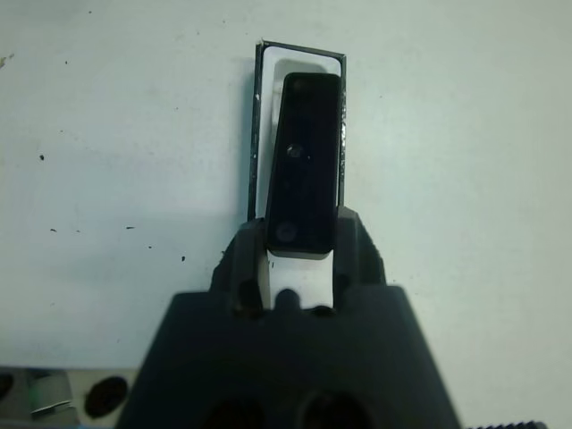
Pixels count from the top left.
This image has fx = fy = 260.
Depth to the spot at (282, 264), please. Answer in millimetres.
148mm.
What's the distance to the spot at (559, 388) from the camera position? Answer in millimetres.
169mm.
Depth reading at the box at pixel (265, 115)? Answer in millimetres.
132mm.
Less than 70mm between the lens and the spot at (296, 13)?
No.
